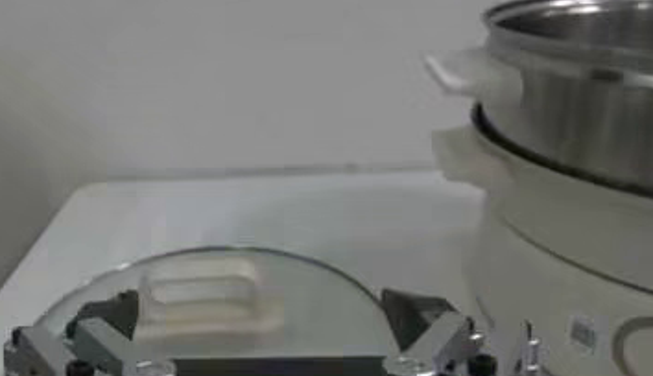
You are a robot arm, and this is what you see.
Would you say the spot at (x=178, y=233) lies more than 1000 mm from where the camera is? No
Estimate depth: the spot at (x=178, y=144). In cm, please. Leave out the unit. 73.8
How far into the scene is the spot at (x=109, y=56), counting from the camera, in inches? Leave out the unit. 27.2
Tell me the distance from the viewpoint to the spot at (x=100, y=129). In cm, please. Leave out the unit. 72.4
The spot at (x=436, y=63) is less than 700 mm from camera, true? Yes
